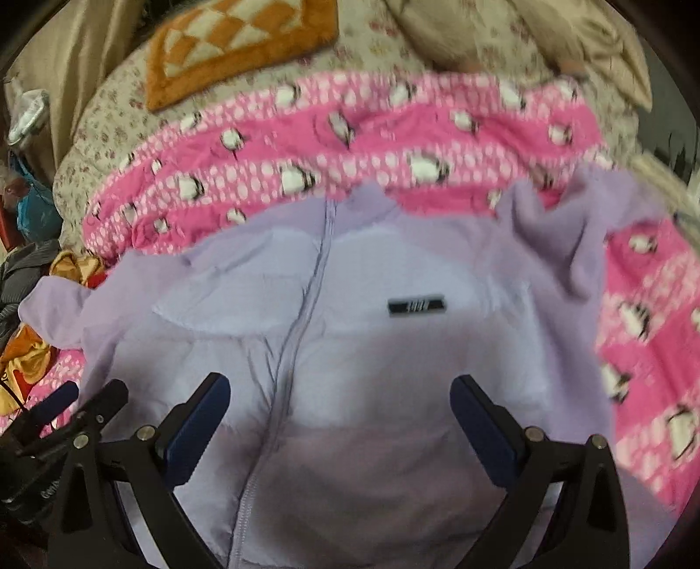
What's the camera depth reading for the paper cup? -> Not in frame.
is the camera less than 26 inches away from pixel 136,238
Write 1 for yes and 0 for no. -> 1
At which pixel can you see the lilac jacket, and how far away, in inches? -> 350,315, 7.7 inches
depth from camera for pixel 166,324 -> Roughly 8.3 inches.
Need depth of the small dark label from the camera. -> Roughly 7.8 inches.
